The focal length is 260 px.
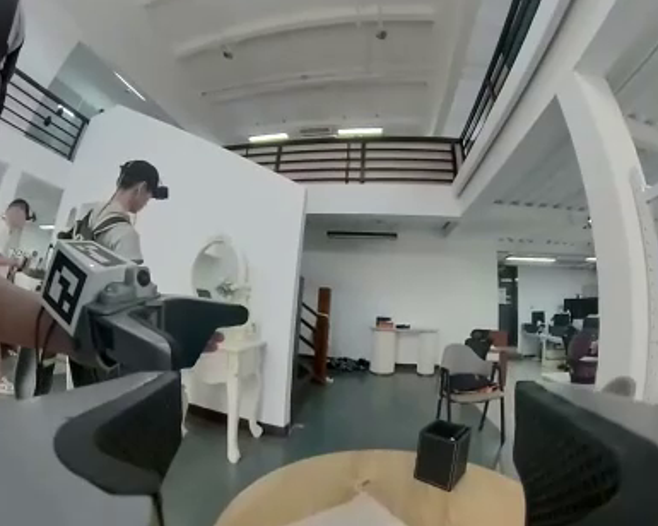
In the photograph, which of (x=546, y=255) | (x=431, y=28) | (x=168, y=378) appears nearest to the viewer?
(x=168, y=378)

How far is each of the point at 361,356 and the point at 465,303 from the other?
198.6 centimetres

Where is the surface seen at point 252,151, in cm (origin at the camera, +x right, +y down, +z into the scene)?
(-131.2, -188.7, 410.0)

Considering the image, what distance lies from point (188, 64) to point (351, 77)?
369.1 cm

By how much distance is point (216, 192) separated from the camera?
2.183 m

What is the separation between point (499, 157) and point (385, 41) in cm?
388.9

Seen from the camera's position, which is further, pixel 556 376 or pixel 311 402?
pixel 311 402

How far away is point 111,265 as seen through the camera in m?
0.212

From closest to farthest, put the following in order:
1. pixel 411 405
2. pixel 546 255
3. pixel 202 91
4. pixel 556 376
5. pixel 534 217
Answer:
pixel 556 376 → pixel 411 405 → pixel 534 217 → pixel 546 255 → pixel 202 91

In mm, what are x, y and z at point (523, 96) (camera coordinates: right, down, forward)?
(1422, -1221, 1411)

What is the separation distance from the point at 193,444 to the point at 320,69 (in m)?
6.409

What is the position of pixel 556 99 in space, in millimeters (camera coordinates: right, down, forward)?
(1392, -1001, 1101)

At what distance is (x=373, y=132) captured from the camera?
6.237 metres

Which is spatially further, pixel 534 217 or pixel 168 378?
pixel 534 217

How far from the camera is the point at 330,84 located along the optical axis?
202.79 inches

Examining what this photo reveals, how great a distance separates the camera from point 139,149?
244.5 cm

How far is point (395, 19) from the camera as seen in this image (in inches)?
134.26

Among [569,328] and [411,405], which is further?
[569,328]

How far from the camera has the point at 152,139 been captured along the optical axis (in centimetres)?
243.7

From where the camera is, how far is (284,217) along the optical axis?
2.074 metres

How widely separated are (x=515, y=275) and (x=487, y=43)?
5.110m

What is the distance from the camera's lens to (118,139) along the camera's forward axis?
2536mm

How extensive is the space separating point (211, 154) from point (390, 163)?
8.131 ft
